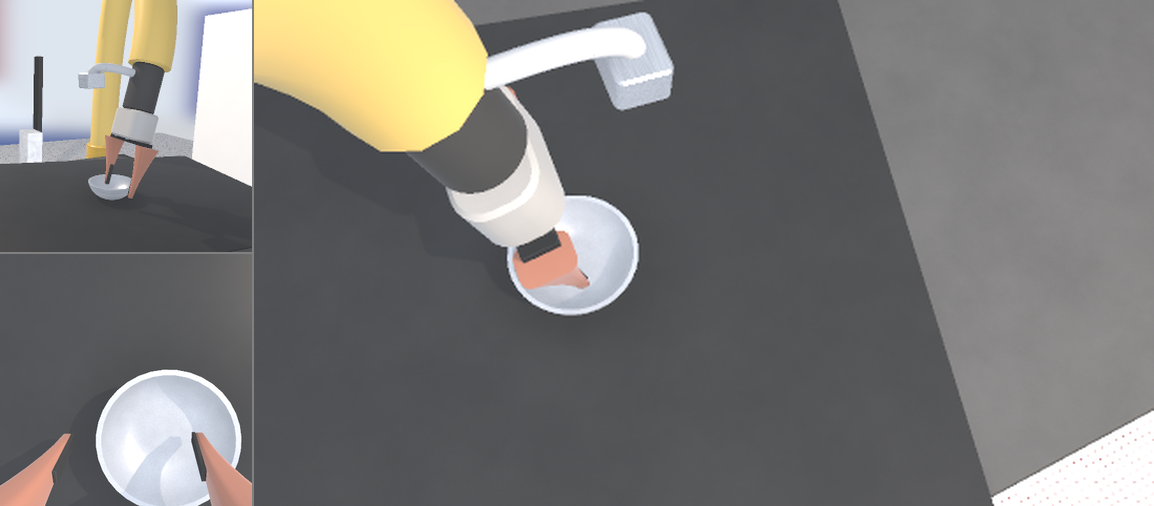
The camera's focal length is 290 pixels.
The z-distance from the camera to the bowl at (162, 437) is 7 inches.
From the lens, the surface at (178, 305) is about 7 inches away.
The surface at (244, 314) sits 7 inches from the camera.
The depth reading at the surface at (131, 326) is 7 inches.
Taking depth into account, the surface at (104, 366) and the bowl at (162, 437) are 2 inches apart.
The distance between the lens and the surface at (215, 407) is 6 inches.
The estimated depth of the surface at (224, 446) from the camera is 6 inches.
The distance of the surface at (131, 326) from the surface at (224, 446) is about 4 inches.
